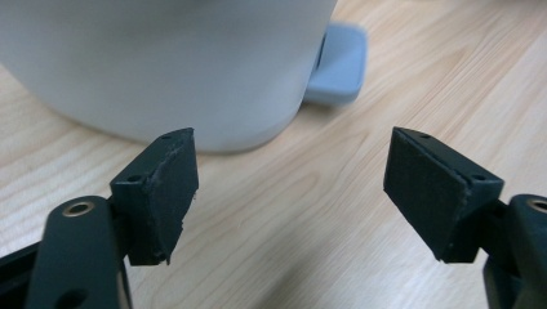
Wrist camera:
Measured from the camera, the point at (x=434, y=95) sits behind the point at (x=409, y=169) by 121 mm.
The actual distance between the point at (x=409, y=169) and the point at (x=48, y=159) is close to 180 mm.
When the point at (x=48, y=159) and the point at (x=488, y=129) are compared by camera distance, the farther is the point at (x=488, y=129).
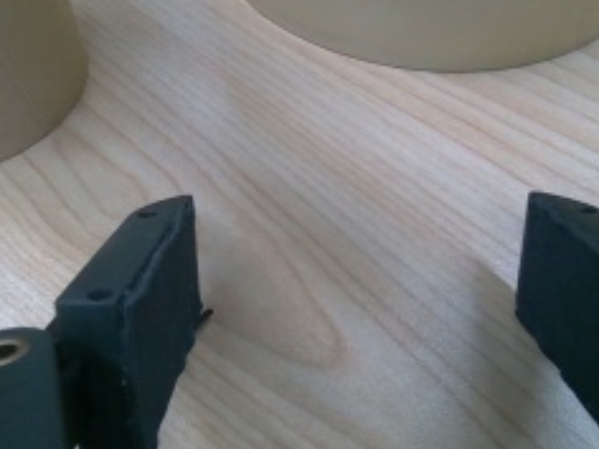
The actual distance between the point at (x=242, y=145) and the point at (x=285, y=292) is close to 37 mm.
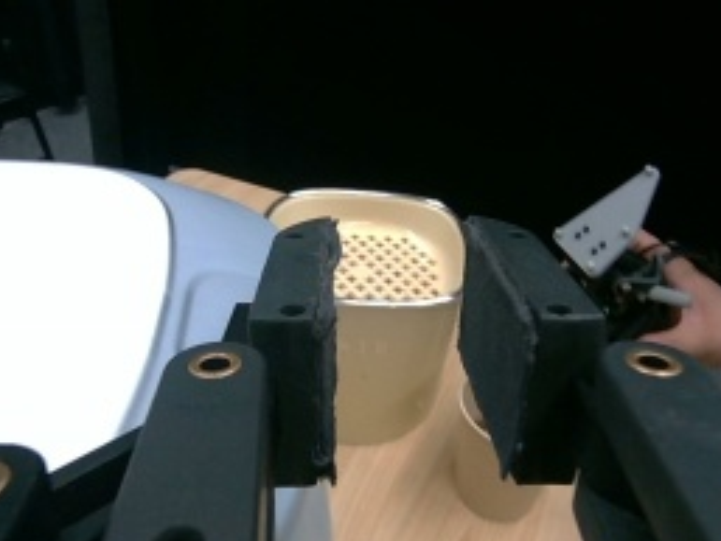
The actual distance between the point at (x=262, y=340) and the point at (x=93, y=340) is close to 74 mm.
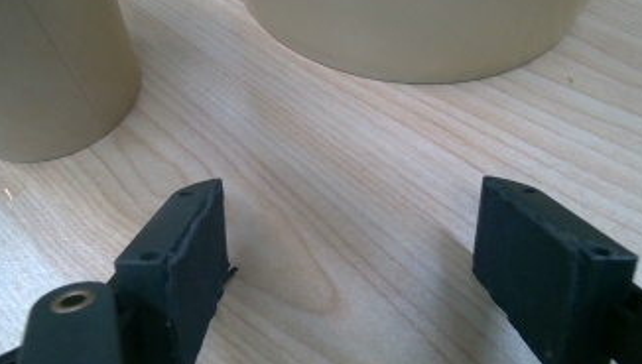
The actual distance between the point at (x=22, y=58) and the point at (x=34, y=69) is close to 4 mm.
